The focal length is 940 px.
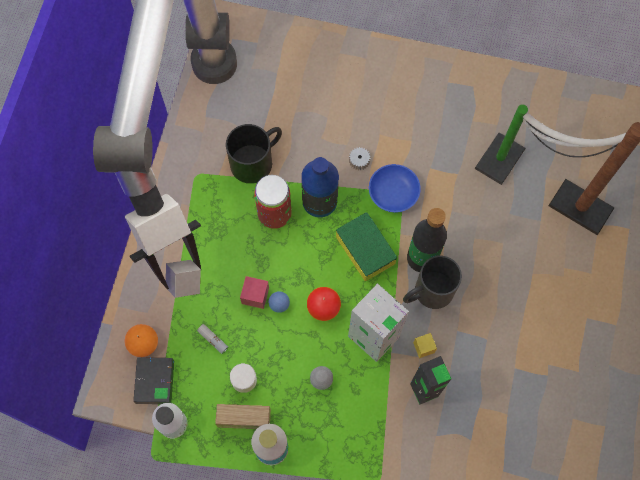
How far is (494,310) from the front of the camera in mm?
1779

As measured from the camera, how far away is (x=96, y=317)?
2393 millimetres

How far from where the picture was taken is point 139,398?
1.694 m

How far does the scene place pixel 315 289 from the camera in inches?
68.70

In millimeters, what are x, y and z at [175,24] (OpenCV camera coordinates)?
(-464, -693, 3006)

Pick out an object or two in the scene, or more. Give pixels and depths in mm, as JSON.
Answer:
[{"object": "sponge", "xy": [366, 246], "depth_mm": 1778}, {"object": "box", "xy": [430, 380], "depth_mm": 1553}]

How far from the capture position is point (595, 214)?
1828 millimetres

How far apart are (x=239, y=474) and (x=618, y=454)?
117.0 cm

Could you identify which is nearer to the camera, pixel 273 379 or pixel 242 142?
pixel 273 379

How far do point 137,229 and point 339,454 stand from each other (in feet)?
1.824

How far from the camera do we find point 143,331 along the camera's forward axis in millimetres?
1707

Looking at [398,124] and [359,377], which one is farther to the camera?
[398,124]

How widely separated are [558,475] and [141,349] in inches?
30.94

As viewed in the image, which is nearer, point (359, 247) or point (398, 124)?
point (359, 247)

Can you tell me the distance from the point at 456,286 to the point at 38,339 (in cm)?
90.7

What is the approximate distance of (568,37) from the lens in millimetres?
2997

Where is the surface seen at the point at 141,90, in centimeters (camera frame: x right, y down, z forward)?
(-27.1, -22.7, 141.8)

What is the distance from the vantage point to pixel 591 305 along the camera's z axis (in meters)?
1.783
